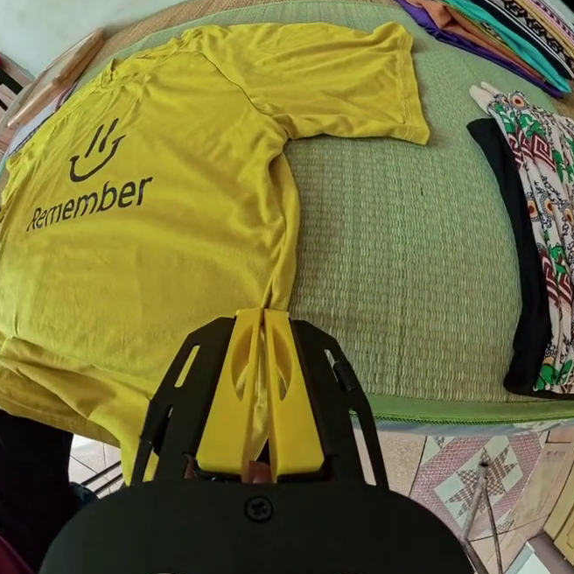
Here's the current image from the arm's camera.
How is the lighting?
Soft indoor light, fairly even
please estimate depth for the spot at column 392, row 324
Measure in m. Just the number.
0.170
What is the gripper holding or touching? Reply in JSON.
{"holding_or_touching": "yellow t-shirt"}
Would the spot at column 186, row 152 be more than 0.5 m from the camera in this shot? (Y/N)
N
Depth to the yellow t-shirt at column 170, row 217, please. Measure in m. Just the number.
0.211
I'd like the distance from the camera to the spot at column 89, row 136. Measure in m. Just the number.
0.286
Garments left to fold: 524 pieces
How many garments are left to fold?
524 pieces
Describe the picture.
A black and yellow gripper is at the edge of a yellow t-shirt laid on a green woven mat, with folded patterned and colorful fabrics nearby.
